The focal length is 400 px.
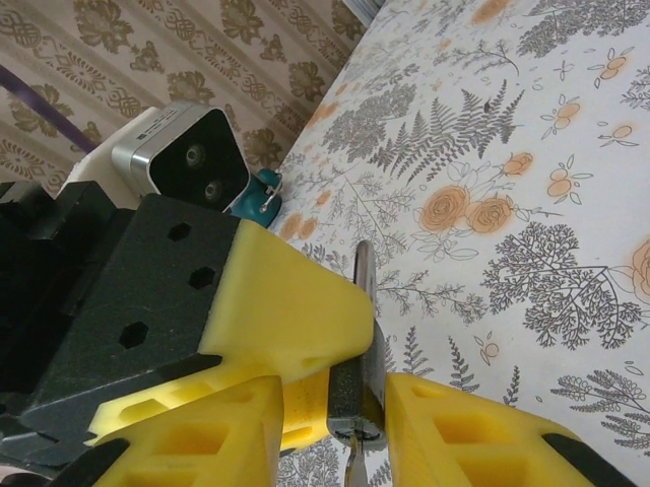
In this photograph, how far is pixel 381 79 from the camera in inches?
19.30

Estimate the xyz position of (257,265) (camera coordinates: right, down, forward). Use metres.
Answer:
(-0.016, 0.005, 0.089)

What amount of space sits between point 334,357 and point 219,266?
0.107 ft

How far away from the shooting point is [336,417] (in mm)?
87

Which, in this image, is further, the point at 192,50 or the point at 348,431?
the point at 192,50

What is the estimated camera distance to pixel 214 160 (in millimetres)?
159

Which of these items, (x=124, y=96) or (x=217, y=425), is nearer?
(x=217, y=425)

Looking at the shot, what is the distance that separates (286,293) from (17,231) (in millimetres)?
67

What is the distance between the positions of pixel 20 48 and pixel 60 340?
1.901 feet

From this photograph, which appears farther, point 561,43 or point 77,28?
point 77,28

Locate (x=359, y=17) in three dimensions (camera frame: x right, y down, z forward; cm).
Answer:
(5.6, -40.6, 70.8)

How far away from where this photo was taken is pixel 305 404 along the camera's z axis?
0.112 meters

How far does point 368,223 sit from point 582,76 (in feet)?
0.613

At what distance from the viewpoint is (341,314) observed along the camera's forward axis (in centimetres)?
9.1

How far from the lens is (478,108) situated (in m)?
0.320

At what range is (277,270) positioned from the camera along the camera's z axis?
0.090 metres

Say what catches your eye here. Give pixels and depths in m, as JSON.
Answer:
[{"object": "key", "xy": [355, 462], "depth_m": 0.091}]

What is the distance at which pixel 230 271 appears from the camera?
8.6cm
